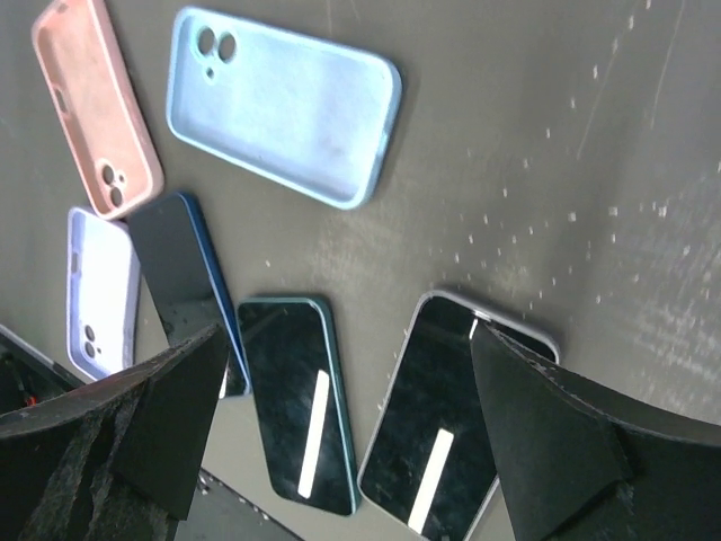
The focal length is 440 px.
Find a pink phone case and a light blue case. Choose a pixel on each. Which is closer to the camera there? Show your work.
Pink phone case: pixel (73, 36), depth ≈ 31.8 cm
Light blue case: pixel (299, 109), depth ≈ 24.4 cm
Compare the depths: 24.4 < 31.8
Answer: light blue case
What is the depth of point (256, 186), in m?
0.272
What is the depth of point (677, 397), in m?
0.187
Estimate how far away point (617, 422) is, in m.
0.072
